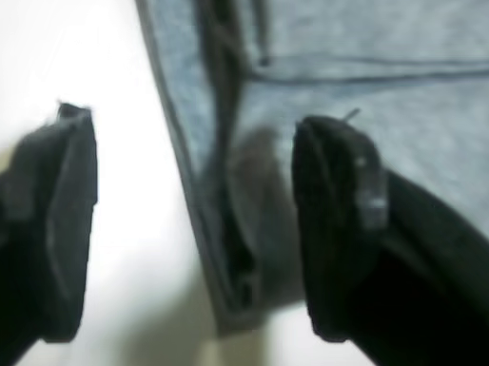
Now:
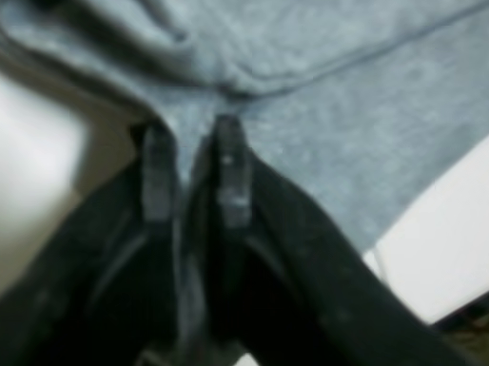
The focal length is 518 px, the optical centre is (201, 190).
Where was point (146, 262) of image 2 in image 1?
on the gripper
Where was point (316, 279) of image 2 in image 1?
on the gripper
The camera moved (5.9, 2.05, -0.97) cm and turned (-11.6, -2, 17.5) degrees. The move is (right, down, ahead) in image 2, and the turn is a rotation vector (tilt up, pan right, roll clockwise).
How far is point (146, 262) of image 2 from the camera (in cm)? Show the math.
Same point in image 1: it moves with the camera, so can't triangulate
Estimated depth ≈ 8.9 cm
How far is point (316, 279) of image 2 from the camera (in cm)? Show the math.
Same point in image 1: it moves with the camera, so can't triangulate
Estimated depth ≈ 7.3 cm
